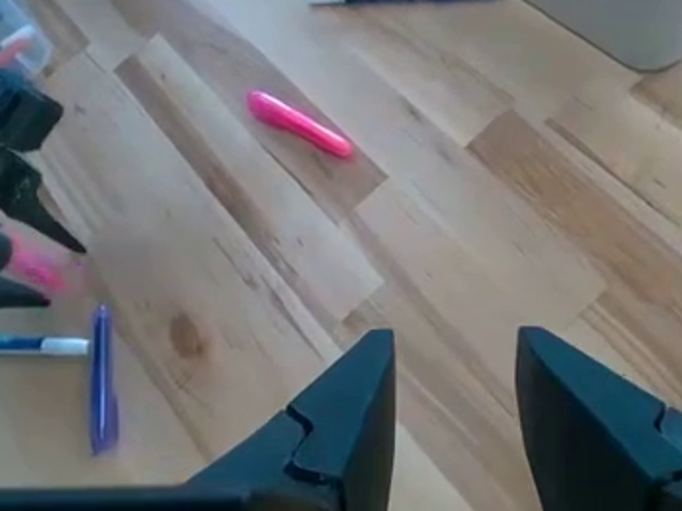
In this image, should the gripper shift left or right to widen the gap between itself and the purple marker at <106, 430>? Right
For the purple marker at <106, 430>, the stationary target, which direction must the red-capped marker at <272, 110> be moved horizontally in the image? Left
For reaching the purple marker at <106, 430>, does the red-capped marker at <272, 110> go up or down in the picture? Down
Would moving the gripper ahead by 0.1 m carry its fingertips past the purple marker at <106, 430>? Nope
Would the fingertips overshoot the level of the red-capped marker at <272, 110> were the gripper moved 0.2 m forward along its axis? Nope
